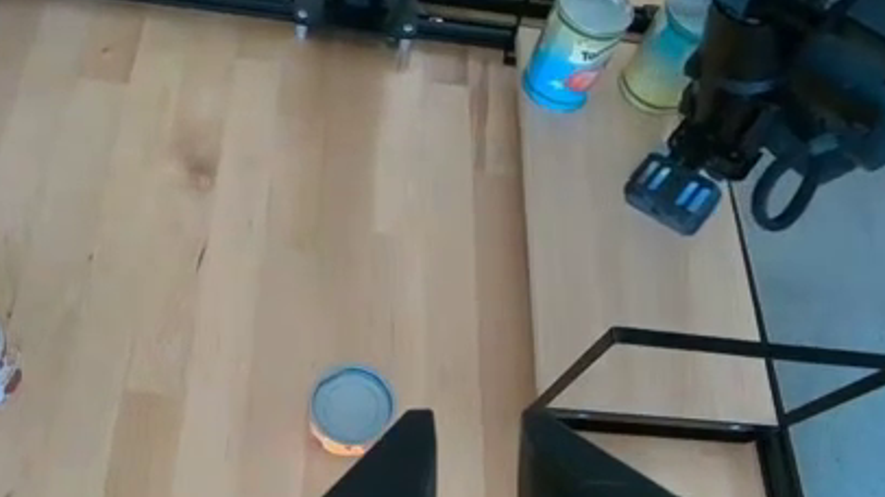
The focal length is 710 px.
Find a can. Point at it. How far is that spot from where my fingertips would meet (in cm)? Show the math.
Where the fingertips would meet: at (463, 443), depth: about 10.9 cm
Can: at (589, 20), depth: about 58.5 cm
Forward = object depth - fingertip depth = 58.5 - 10.9 = 47.6 cm
Right of the fingertips: about 15.2 cm
Down from the fingertips: about -27.1 cm
Total distance = sqrt(forward^2 + right^2 + down^2) = sqrt(47.6^2 + 15.2^2 + (-27.1)^2) = 56.8 cm
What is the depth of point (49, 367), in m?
0.536
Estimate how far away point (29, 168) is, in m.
0.606
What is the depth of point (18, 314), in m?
0.550
